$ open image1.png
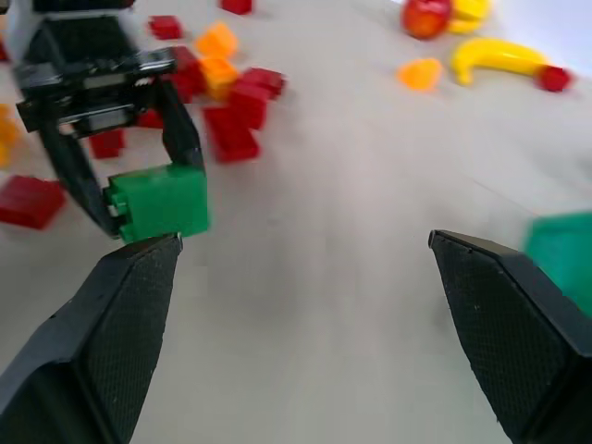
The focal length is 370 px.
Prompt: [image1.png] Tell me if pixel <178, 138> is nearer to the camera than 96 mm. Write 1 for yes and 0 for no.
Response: 0

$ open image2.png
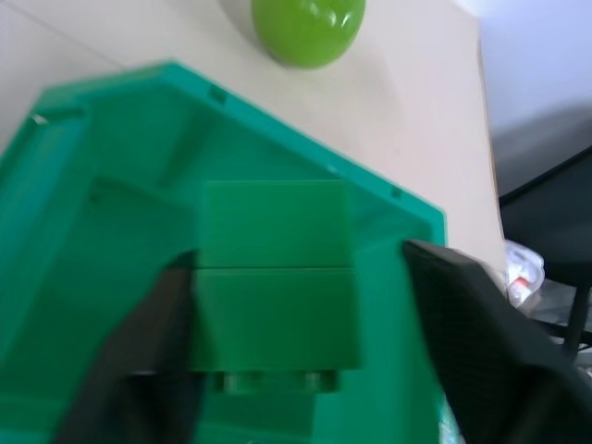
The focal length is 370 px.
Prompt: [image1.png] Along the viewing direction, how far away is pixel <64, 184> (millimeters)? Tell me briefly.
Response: It's roughly 178 mm from the lens.

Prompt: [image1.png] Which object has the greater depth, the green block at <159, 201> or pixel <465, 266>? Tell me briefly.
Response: The green block at <159, 201> is the farther one.

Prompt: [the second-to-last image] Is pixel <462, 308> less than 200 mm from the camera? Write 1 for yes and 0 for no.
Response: 1

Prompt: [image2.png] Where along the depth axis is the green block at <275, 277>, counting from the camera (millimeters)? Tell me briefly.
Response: It's 80 mm away.

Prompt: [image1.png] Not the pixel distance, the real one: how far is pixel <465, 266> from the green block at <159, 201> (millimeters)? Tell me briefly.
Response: It comes to 138 mm.

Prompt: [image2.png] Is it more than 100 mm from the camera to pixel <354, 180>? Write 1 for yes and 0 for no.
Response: 1

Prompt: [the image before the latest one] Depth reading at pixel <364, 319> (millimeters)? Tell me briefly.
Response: 218 mm, roughly.

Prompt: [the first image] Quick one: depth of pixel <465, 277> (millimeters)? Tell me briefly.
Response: Around 84 mm.

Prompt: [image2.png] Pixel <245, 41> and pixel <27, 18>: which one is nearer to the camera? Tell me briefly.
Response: Pixel <27, 18> is in front.

